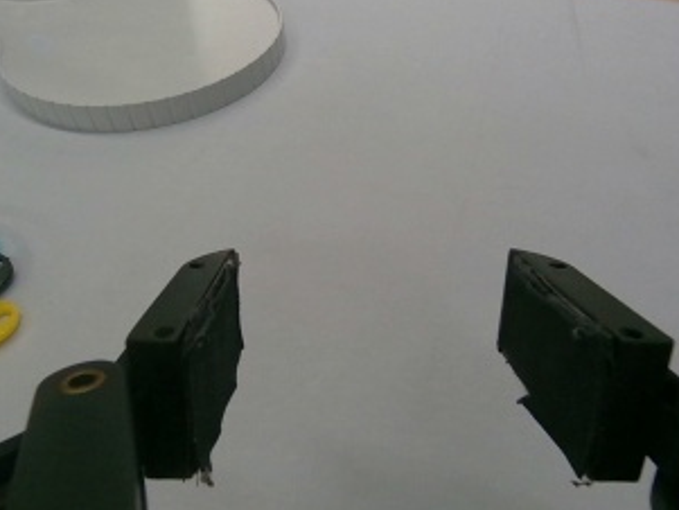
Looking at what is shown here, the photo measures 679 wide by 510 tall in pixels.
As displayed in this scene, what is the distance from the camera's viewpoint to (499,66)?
0.945 ft

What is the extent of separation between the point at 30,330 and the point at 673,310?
0.777ft

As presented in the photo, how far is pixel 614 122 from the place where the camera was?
0.832ft

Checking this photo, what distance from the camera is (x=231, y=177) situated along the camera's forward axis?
229mm

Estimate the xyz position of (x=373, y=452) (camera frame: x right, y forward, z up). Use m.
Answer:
(0.010, 0.150, -0.060)

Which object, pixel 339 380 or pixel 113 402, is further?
pixel 339 380

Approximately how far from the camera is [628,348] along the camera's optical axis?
0.224ft

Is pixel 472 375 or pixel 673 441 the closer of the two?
pixel 673 441

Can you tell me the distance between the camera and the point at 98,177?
22.9 centimetres

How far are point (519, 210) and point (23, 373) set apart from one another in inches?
7.97

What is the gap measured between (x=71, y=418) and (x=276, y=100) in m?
0.233

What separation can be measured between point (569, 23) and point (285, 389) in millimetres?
301

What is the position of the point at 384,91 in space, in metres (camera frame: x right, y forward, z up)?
(0.025, 0.272, 0.091)

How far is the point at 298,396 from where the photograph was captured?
0.529 ft

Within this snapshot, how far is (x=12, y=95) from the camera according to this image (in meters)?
0.262

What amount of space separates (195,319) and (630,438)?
6.7 centimetres

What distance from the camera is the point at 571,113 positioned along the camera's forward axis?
0.847 feet

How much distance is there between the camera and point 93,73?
264 mm

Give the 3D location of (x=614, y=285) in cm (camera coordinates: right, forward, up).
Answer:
(10.5, 19.0, -1.2)

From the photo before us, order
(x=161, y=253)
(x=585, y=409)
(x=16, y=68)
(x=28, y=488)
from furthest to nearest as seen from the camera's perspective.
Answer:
(x=16, y=68) > (x=161, y=253) > (x=585, y=409) > (x=28, y=488)

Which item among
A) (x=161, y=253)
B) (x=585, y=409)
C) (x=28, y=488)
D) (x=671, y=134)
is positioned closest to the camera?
(x=28, y=488)

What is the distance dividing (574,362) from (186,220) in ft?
0.566

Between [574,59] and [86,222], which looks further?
[574,59]
